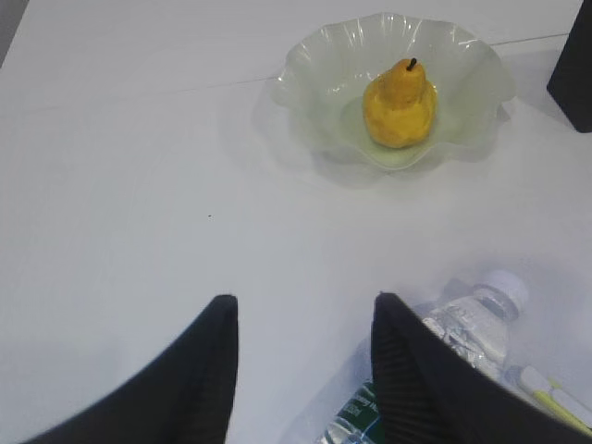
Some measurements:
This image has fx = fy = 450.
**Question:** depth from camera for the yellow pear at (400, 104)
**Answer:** 39.8 cm

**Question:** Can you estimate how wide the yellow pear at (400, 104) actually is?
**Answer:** 6.7 cm

